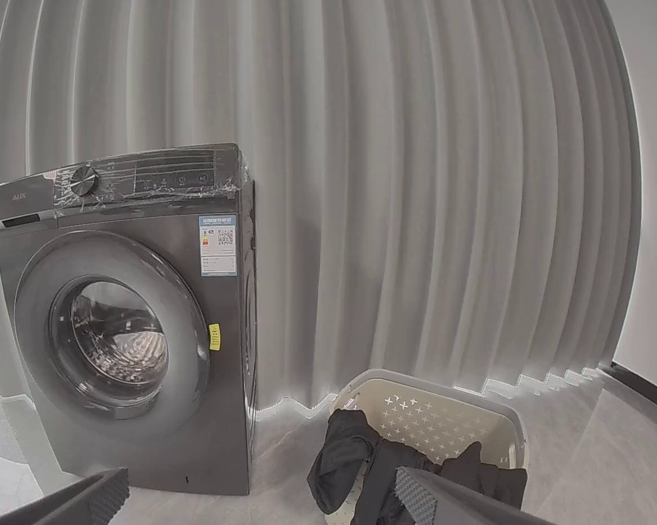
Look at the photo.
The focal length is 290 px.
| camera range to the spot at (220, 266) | 505 mm. |
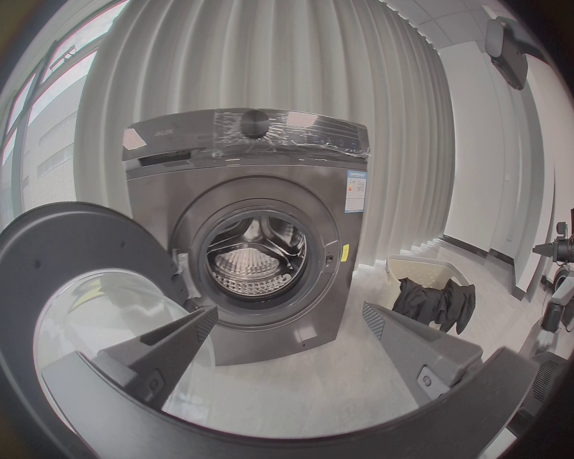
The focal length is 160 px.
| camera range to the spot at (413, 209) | 1222 mm. |
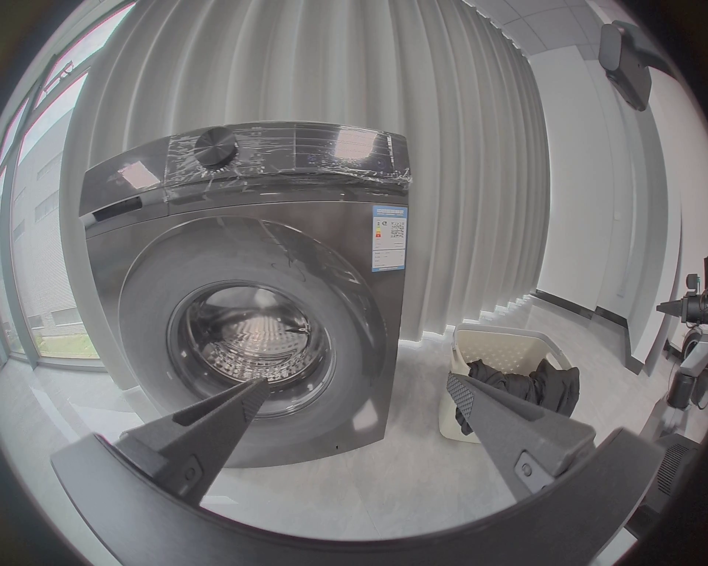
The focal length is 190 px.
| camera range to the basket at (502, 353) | 583 mm. |
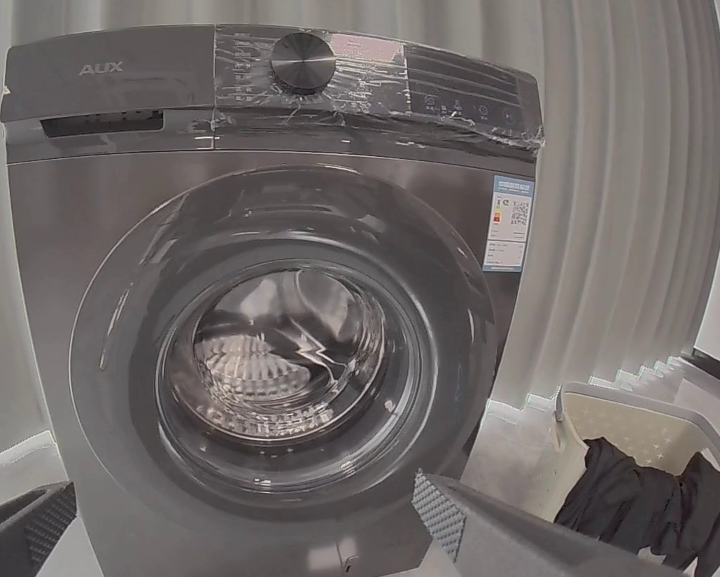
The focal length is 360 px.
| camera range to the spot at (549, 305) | 1160 mm. |
